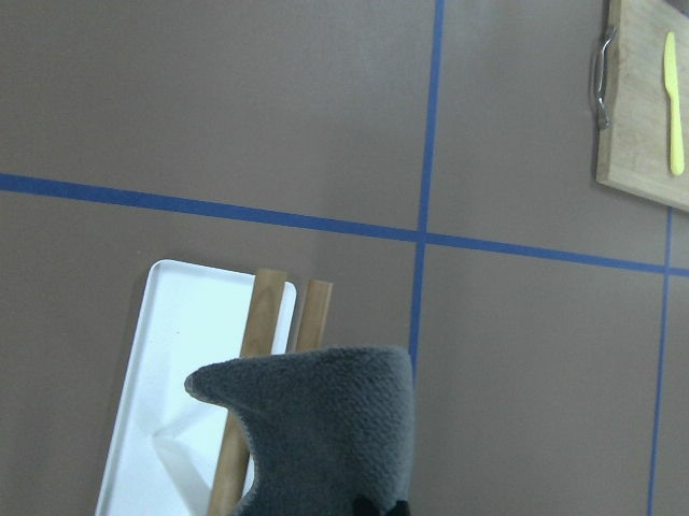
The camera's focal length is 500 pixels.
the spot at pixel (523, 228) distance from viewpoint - 20.1 in
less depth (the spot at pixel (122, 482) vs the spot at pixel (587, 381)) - the spot at pixel (122, 482)
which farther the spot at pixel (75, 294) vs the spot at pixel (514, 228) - the spot at pixel (514, 228)
